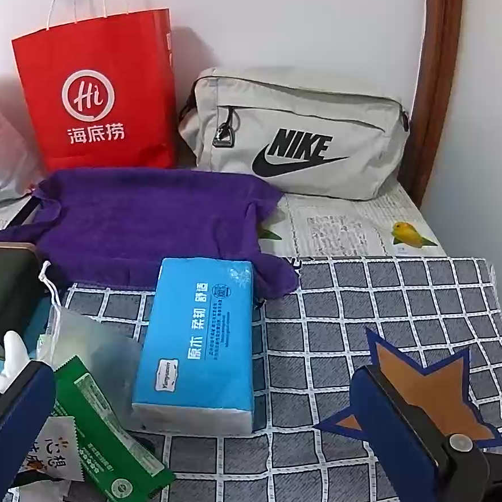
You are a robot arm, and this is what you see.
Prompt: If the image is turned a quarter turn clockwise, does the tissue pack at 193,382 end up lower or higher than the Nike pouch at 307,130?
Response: higher

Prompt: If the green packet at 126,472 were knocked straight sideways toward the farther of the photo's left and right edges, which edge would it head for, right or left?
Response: right

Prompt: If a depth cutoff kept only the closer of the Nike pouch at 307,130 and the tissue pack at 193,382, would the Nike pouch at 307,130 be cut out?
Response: yes

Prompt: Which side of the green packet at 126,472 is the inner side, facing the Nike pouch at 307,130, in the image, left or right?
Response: right

